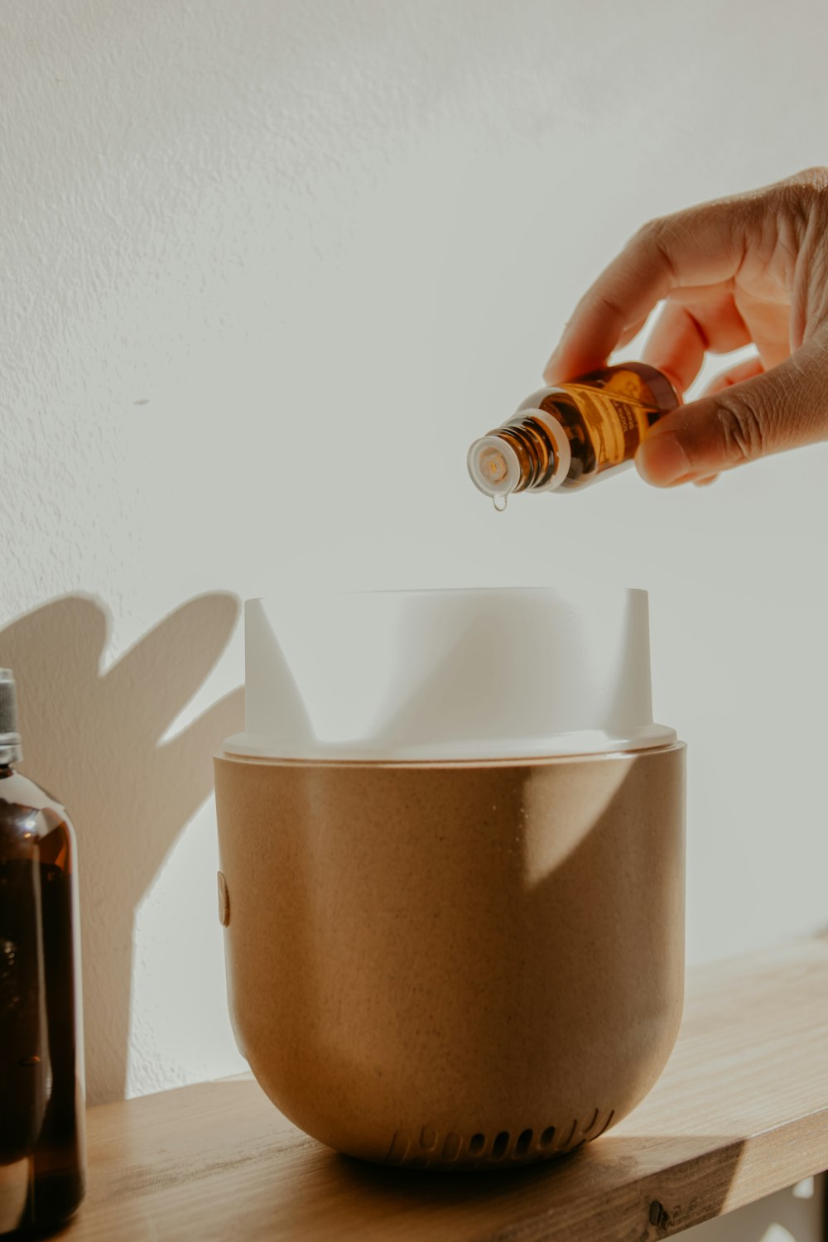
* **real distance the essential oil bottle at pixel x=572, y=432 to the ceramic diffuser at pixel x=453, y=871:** 14.4 cm.
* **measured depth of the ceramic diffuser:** 34.2 cm.
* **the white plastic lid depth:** 35.2 cm.
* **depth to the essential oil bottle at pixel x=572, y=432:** 43.1 cm.
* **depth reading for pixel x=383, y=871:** 34.3 cm.
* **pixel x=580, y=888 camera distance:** 34.8 cm.
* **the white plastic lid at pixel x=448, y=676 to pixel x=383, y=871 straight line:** 4.6 cm.
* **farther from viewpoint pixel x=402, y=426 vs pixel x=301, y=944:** Pixel x=402, y=426.
